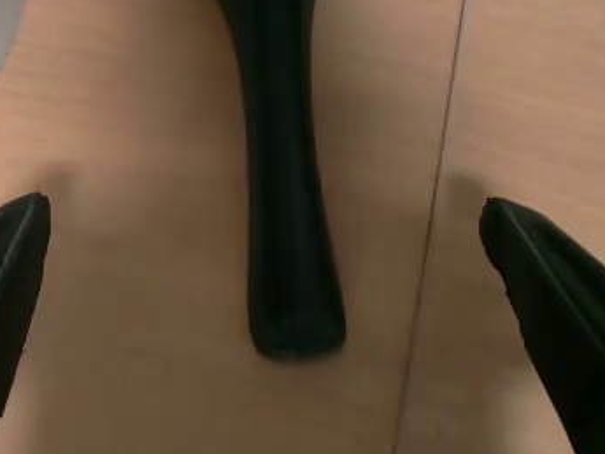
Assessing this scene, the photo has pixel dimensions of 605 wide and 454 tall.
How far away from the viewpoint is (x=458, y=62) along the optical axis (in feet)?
0.60

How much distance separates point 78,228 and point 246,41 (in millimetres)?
68

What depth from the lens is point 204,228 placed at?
0.500 feet

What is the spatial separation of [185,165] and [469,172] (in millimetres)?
80

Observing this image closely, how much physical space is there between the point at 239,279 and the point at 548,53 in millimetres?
119

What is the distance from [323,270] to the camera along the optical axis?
0.15 meters

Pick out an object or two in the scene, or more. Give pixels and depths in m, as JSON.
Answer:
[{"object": "black spoon", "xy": [283, 141], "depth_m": 0.151}]

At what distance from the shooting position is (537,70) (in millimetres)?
184

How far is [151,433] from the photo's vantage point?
136 millimetres

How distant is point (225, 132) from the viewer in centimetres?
16.1

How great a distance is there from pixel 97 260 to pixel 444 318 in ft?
0.30

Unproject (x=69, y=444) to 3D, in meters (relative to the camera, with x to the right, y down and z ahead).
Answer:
(-0.056, 0.053, 0.133)

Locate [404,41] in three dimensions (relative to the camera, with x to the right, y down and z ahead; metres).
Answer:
(0.030, -0.057, 0.181)

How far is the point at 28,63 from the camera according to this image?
0.511ft

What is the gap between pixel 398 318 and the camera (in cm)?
15.4
